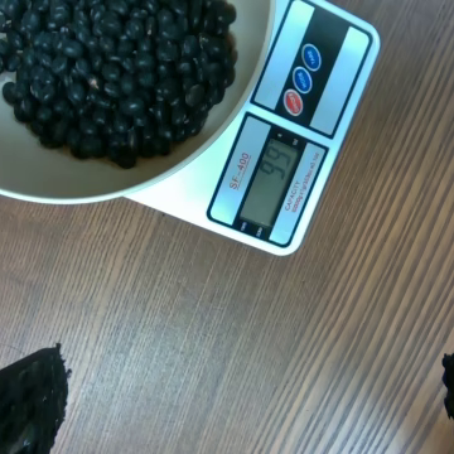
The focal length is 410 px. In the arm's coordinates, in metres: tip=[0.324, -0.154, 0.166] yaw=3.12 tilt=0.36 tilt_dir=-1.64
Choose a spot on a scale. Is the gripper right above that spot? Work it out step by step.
Scale: at (246, 191)
Going straight down, the gripper lands at: (259, 254)
Error right in the image ~ -0.009 m
Error up in the image ~ 0.042 m
Image right, in the arm's axes = (cos(yaw), sin(yaw)) = (cos(3.12), sin(3.12)) = (-1.000, 0.022)
Image up, in the arm's axes = (-sin(yaw), cos(yaw)) = (-0.022, -1.000)
Move = error right * image right + error up * image up = -0.009 * (-1.000, 0.022) + 0.042 * (-0.022, -1.000) = (0.008, -0.042) m
Target = tip + move = (0.324, -0.154) + (0.008, -0.042) = (0.332, -0.196) m
Length of the move = sqrt(0.008**2 + (-0.042)**2) = 0.043 m
Lined up (within 0.02 m)? 0.043 >= 0.02, so no
